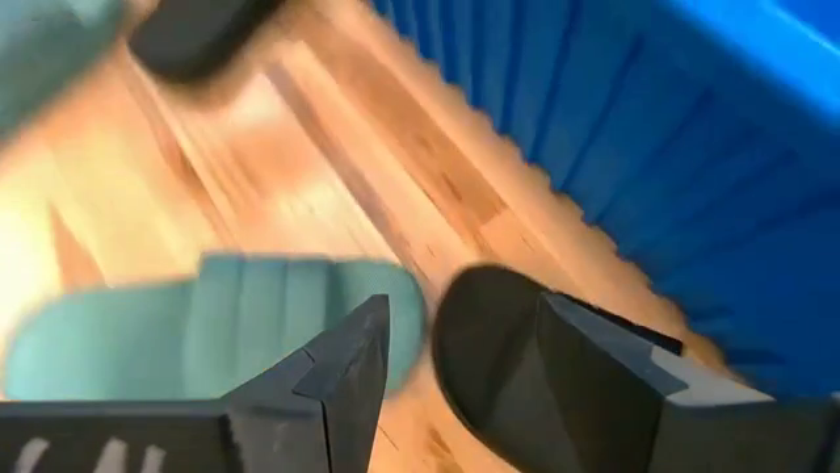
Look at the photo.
Is the sage green slide @ <171, 340>'s pixel column index in the image lower than the black wide-strap slide @ <575, 392>'s? yes
If the sage green slide @ <171, 340> were shoved sideways into the black wide-strap slide @ <575, 392>, which side of the sage green slide @ <171, 340> would take the hit, left or right, as the camera sees it? right
